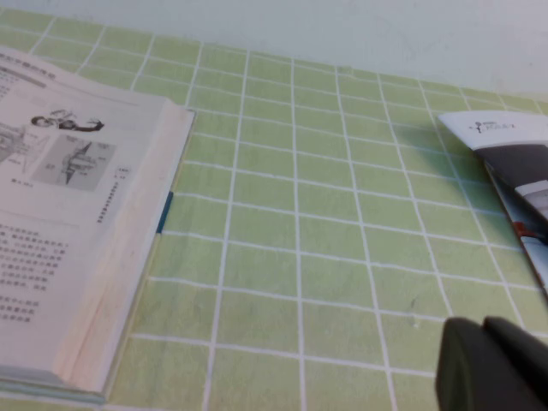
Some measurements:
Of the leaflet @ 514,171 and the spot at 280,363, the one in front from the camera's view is the spot at 280,363.
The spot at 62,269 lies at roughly 29.2cm from the camera.
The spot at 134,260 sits 32.1cm from the camera.
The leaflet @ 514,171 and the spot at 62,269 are 35.9cm apart.
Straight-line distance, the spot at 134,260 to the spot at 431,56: 43.8cm.
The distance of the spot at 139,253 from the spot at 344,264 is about 14.2cm.
